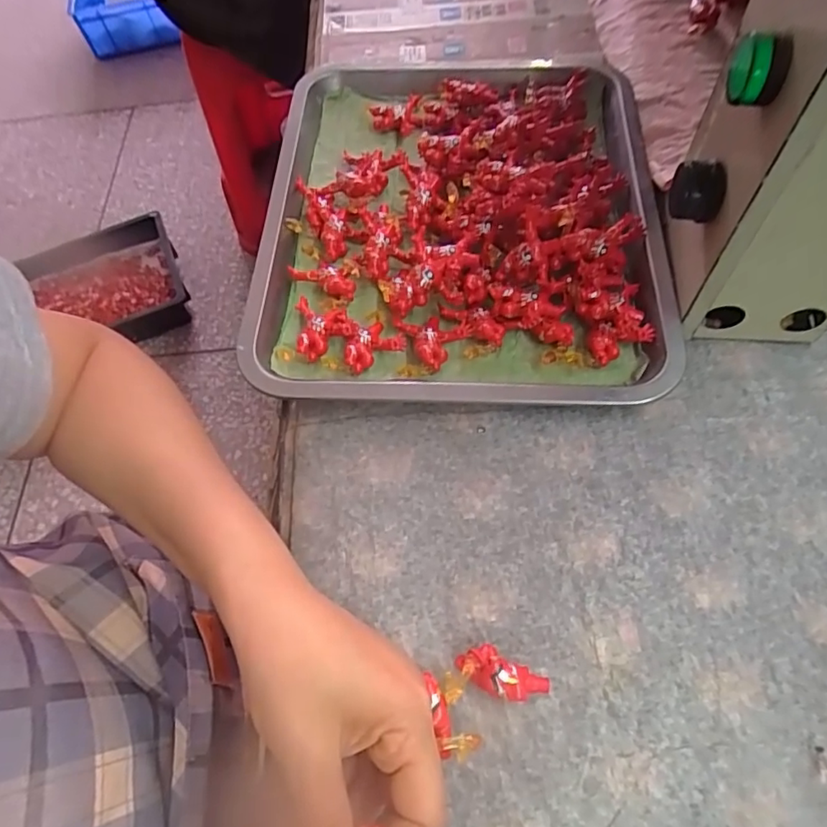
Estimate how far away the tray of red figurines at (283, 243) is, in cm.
39.5
